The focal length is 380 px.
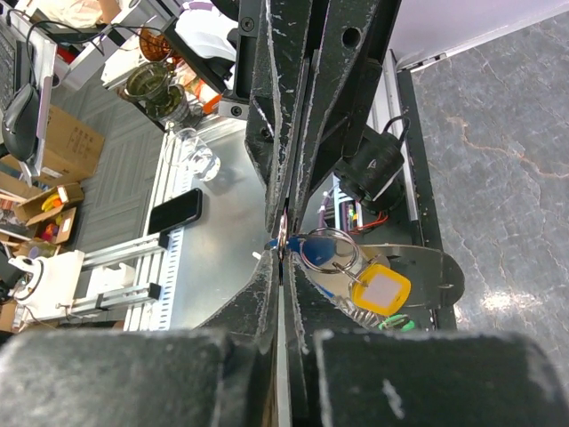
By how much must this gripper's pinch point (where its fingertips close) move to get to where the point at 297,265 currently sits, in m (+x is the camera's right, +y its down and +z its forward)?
(0.006, -0.001, -0.024)

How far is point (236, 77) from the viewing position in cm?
19.8

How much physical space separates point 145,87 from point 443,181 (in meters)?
0.673

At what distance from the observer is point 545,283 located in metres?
0.441

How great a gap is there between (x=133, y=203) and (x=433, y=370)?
247.0 cm

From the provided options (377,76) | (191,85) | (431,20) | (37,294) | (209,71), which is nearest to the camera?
(377,76)

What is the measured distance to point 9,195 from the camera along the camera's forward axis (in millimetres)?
2642

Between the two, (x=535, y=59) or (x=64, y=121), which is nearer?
(x=535, y=59)

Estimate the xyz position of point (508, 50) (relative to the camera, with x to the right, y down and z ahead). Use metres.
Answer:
(0.352, -0.256, 0.594)

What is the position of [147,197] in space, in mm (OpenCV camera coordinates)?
(-814, -98, 2272)

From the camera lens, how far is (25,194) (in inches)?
107.90

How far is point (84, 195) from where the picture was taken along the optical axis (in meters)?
2.689

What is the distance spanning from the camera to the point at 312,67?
0.502ft

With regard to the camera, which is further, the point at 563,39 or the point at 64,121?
the point at 64,121

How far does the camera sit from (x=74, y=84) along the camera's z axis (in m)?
0.668

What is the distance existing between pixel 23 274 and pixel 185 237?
1.209ft

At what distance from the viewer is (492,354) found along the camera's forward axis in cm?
3.2

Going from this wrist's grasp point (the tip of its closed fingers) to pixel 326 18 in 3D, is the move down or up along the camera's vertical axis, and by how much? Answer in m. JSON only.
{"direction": "up", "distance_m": 0.095}

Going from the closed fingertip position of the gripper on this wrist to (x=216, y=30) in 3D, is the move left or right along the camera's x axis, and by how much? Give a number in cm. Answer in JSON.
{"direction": "left", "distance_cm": 7.4}

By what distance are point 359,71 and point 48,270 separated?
2.927 ft

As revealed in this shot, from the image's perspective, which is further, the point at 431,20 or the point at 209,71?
the point at 431,20

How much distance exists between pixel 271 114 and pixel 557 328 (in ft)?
1.396

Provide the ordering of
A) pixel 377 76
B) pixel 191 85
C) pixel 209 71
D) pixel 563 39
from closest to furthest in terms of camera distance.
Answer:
pixel 377 76 < pixel 209 71 < pixel 563 39 < pixel 191 85

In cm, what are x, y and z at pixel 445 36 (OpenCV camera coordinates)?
(28.7, -31.4, 67.6)

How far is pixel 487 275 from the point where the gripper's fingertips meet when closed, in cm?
41.9

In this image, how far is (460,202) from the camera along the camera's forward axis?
532mm

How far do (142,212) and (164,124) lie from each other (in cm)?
135.0
